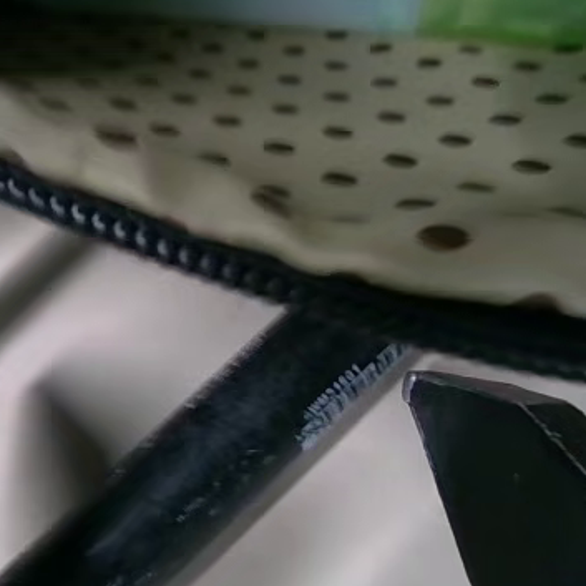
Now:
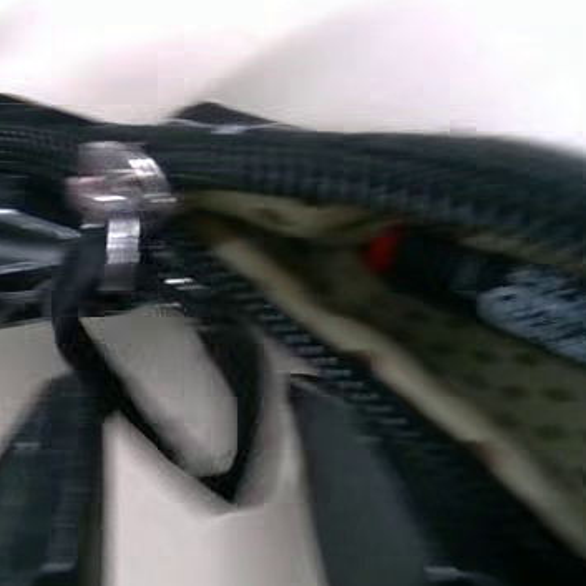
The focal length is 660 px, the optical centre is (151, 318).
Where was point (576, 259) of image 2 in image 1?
moved
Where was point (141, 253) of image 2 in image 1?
out of view
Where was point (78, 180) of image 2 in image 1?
out of view
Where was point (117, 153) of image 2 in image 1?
out of view
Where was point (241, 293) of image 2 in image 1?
moved
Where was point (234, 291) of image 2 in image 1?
moved
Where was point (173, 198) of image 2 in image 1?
out of view
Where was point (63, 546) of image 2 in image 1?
on the gripper
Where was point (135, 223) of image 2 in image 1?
out of view
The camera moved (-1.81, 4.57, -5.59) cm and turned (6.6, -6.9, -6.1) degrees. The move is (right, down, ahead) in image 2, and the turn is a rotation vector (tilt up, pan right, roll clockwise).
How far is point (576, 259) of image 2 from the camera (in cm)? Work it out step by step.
In image 1: it moved, so can't triangulate
Depth ≈ 7.5 cm
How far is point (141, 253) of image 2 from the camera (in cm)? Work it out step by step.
In image 1: out of view, so can't triangulate
Depth ≈ 8.1 cm
